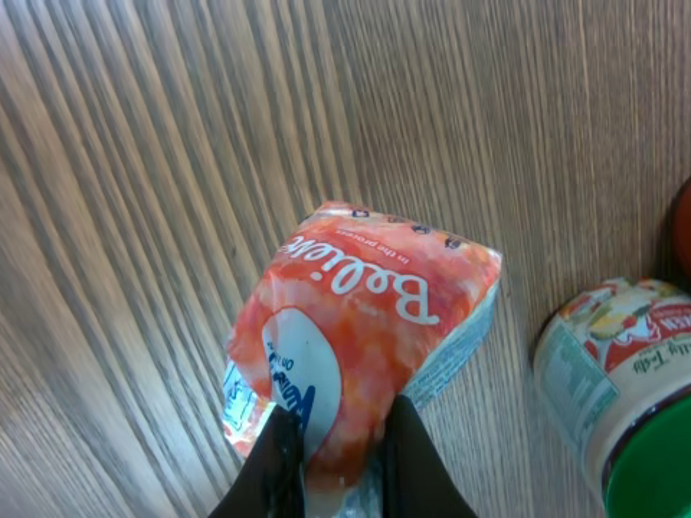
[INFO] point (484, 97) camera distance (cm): 15
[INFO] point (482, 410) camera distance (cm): 19
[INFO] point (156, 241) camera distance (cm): 17
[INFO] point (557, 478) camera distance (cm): 21
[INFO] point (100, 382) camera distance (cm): 19
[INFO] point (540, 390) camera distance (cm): 17
